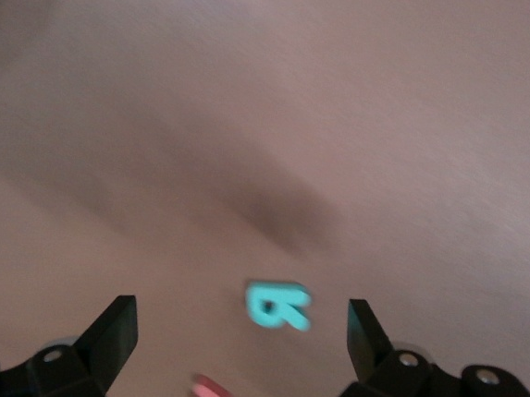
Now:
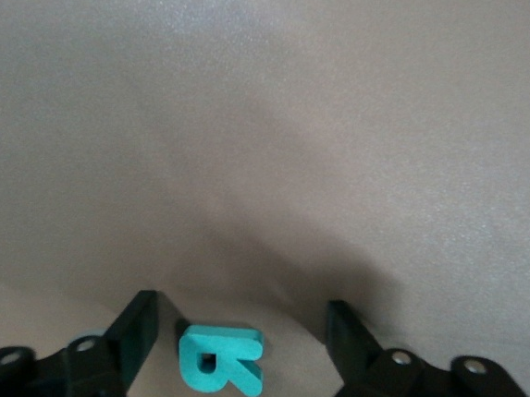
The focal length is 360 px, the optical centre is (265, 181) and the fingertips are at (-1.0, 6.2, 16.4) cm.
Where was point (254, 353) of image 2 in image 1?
[302, 301]
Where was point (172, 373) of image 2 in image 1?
[240, 314]
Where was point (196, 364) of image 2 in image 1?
[259, 307]
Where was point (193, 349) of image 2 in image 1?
[256, 297]
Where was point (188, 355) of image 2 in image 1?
[253, 302]
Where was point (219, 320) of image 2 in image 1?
[274, 278]
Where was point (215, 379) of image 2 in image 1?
[273, 318]
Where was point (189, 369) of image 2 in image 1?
[254, 311]
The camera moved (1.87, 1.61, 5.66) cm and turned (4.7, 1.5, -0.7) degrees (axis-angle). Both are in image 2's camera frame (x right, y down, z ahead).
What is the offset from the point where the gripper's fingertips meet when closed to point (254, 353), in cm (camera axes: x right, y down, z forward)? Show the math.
Match in image 1: (302, 301)
Lens distortion: small
With the camera's turn undone = (302, 301) rotated by (-4.7, -1.5, 0.7) degrees = (292, 335)
Parallax in x = 292 - 254 = 38 px
Pixels from centre = 292 - 265 = 27 px
Depth = (focal length · move right - pixels from centre · move ahead) / parallax = (360 · 1.87 - 27 · 5.66) / 38 = (673.2 - 152.82) / 38 = 520.38 / 38 = 13.7 cm
Right of the camera = (x - centre x) · depth / focal length = (254 - 265) · 13.7 / 360 = -0.4 cm
Down from the camera = (y - centre y) · depth / focal length = (353 - 181) · 13.7 / 360 = 6.5 cm
Offset = (right, down, depth) - fingertips = (-0.4, 6.5, 13.7) - (-1.0, 6.2, 16.4) = (0.6, 0.3, -2.7) cm
If I closed now, would that point be between the fingertips? maybe
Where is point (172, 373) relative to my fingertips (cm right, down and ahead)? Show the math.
Match in image 1: (240, 314)
Lens distortion: small
With the camera's turn undone = (240, 314) rotated by (-4.7, -1.5, 0.7) degrees = (228, 349)
Parallax in x = 228 - 172 = 56 px
Pixels from centre = 228 - 265 = -37 px
Depth = (focal length · move right - pixels from centre · move ahead) / parallax = (360 · 1.87 - (-37) · 5.66) / 56 = (673.2 - (-209.42)) / 56 = 882.62 / 56 = 15.8 cm
Right of the camera ≈ -4.1 cm
Down from the camera ≈ 8.6 cm
Offset = (right, down, depth) - fingertips = (-4.1, 8.6, 15.8) - (-1.0, 6.2, 16.4) = (-3.1, 2.4, -0.6) cm
If I closed now, would that point be between the fingertips? no
